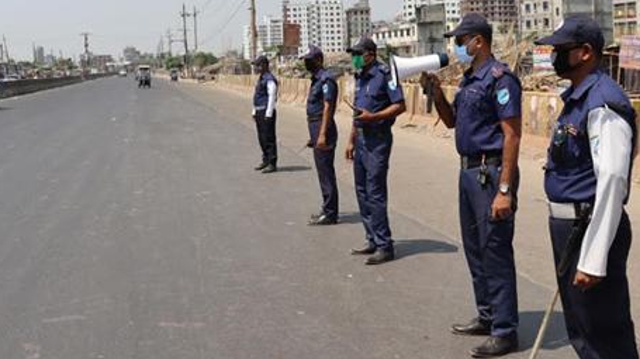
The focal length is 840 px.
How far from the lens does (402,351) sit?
4553 millimetres

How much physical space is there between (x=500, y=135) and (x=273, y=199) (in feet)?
18.1

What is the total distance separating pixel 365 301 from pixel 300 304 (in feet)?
1.39

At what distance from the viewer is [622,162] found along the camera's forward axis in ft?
9.90

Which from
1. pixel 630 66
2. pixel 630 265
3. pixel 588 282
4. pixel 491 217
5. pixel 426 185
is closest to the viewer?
pixel 588 282

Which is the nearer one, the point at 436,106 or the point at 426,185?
the point at 436,106

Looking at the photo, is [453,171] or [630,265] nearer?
[630,265]

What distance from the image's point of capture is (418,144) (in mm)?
16139

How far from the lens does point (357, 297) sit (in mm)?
5614

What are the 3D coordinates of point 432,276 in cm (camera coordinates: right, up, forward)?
(81, -70, 617)

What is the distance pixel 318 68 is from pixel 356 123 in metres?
2.23

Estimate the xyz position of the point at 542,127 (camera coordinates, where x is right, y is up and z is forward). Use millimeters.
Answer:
(3608, 848, 13816)

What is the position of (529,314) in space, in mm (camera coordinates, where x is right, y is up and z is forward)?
(1281, -825, 5233)

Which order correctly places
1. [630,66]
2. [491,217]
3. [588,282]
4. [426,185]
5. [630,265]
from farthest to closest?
[630,66] → [426,185] → [630,265] → [491,217] → [588,282]

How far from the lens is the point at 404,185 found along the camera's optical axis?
35.9ft

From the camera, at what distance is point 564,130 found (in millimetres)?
3243

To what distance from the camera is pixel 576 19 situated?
3332 millimetres

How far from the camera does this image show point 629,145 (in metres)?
3.03

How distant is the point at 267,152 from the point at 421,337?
7.80 meters

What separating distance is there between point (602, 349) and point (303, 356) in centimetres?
170

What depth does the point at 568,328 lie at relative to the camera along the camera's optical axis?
3497mm

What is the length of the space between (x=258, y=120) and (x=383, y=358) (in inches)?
321

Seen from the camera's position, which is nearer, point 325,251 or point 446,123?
point 446,123
